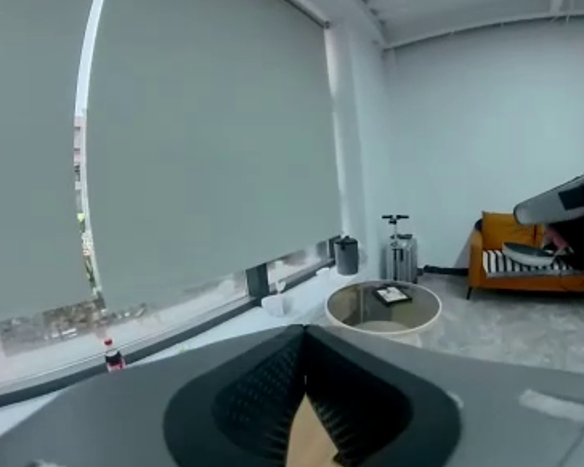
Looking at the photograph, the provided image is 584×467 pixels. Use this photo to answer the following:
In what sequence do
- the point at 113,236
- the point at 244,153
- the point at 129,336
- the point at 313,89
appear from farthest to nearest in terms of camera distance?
the point at 313,89
the point at 244,153
the point at 129,336
the point at 113,236

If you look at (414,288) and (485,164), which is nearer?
(414,288)

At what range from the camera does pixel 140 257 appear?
0.90 m

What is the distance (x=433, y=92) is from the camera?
2.22 meters

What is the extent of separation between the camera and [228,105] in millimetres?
1163

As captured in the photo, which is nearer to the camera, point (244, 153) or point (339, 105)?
point (244, 153)

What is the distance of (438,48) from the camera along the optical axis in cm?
204.5

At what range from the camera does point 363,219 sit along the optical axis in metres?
1.97

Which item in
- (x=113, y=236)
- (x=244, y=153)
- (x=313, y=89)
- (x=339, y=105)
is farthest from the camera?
(x=339, y=105)

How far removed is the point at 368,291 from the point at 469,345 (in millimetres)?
844

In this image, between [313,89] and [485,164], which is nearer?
[313,89]

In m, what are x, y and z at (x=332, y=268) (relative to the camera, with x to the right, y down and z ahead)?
(0.355, 0.313, 2.097)

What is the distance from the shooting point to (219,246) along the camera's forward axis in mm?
1183

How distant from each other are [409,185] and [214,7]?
256.9cm

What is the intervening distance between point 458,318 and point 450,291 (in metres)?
0.55

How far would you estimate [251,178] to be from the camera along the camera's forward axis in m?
1.32

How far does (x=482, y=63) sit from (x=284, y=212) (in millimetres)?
2718

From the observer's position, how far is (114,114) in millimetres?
771

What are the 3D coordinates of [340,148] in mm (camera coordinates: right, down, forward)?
(418, -734, 1975)

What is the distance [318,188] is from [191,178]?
0.99 metres

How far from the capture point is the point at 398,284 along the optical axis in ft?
4.65

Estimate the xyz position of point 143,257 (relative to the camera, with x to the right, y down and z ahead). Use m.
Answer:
(-0.603, 0.105, 0.914)

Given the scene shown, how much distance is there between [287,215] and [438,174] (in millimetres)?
1969
